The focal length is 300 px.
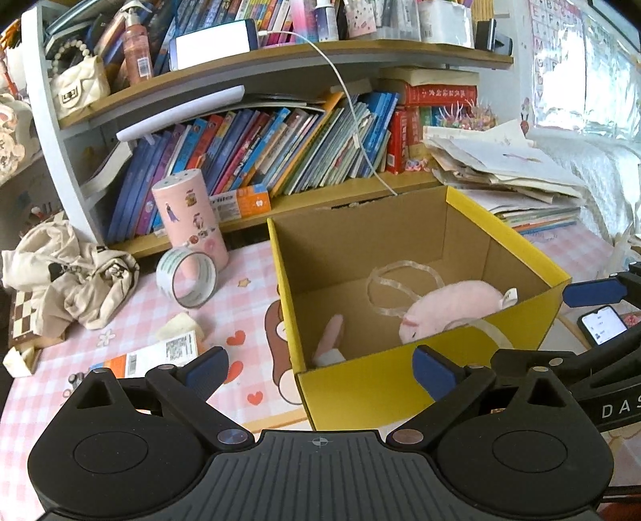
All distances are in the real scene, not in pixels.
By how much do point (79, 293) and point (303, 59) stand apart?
0.549 m

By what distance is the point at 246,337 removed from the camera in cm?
35.1

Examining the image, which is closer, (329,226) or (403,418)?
(403,418)

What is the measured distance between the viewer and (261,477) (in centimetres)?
4.7

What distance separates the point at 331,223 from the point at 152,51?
0.444m

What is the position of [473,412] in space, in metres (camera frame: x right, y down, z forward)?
(0.043, 0.039, 0.072)

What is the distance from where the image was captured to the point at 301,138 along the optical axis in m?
0.529

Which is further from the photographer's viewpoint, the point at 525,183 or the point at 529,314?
the point at 525,183

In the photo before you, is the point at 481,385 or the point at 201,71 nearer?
the point at 481,385

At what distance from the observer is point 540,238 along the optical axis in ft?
1.447

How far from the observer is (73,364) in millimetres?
329

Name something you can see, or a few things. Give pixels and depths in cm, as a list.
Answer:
- toothpaste carton (148, 357): 26.9 cm
- yellow cardboard box (509, 237): 26.1 cm
- pink cylinder (188, 213): 39.5 cm
- pink tube (333, 337): 30.4 cm
- pink plush purse (457, 305): 24.4 cm
- tape roll (186, 277): 46.3 cm

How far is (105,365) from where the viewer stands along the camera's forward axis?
0.261 metres

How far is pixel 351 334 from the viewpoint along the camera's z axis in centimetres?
33.3

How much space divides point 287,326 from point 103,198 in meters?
0.550

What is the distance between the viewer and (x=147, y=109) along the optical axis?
0.535 metres

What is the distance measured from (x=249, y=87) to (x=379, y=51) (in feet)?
0.865

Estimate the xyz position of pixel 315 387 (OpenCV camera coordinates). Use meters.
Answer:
(-0.004, 0.069, 0.177)
